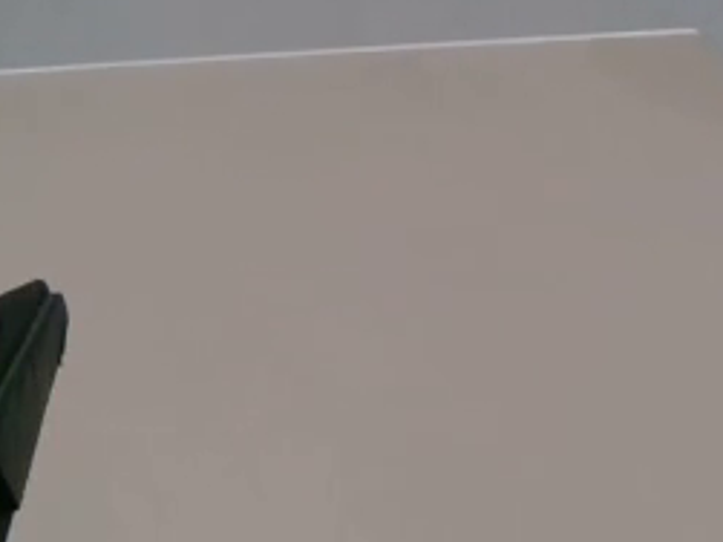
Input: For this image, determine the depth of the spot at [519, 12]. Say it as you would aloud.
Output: Seventy-six centimetres
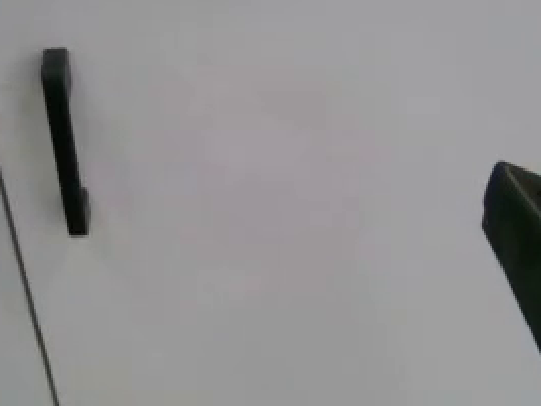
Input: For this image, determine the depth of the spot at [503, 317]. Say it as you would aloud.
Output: Forty-five centimetres
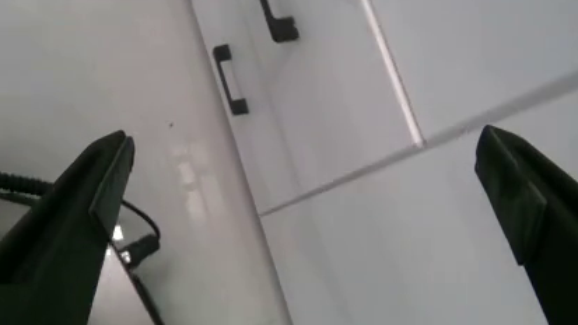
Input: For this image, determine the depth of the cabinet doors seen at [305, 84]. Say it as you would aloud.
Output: Forty-four centimetres
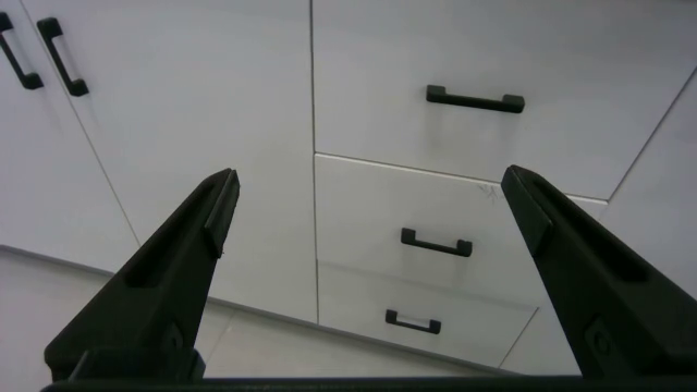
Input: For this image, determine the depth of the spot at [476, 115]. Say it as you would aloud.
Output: Thirty-nine centimetres
